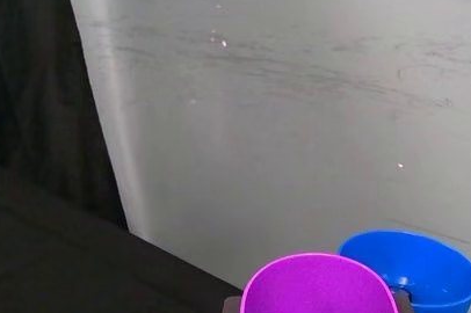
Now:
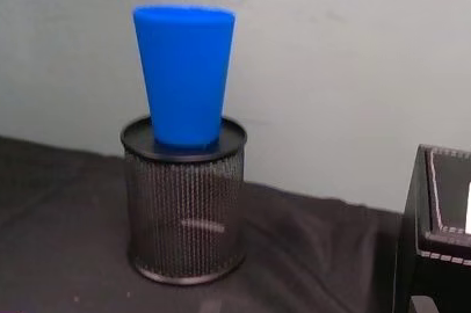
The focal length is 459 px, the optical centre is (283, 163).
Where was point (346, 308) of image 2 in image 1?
out of view
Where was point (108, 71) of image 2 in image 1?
[293, 161]
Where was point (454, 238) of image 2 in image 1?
out of view
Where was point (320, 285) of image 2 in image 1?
out of view
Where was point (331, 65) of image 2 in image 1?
out of view
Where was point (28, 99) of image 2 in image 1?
[218, 176]
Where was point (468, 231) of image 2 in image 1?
out of view
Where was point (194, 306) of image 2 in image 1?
out of view
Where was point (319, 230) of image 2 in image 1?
out of view
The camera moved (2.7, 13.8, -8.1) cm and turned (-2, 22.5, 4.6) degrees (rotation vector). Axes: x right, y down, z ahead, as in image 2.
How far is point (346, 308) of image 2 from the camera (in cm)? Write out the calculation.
In image 1: out of view, so can't triangulate
Depth ≈ 30.5 cm
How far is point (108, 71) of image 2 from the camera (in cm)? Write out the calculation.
In image 1: (293, 161)
Lens distortion: small
Without the rotation = (293, 161) rotated by (2, -22.5, -4.6) degrees = (104, 151)
Disparity in y = 151 − 71 = 80 px
Pixels from centre = 151 − 163 = -12 px
Depth = (focal length × move down − pixels from centre × move ahead) / disparity = (459 × 13.8 − (-12) × (-8.1)) / 80 = (6334.2 − 97.2) / 80 = 6237 / 80 = 78.0 cm
